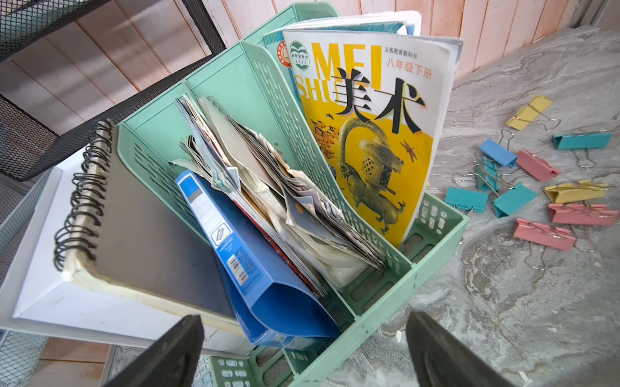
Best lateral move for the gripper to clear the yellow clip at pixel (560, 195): left.
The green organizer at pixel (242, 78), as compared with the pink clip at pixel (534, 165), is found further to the left in the image.
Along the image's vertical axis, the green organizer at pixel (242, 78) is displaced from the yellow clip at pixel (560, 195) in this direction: up.
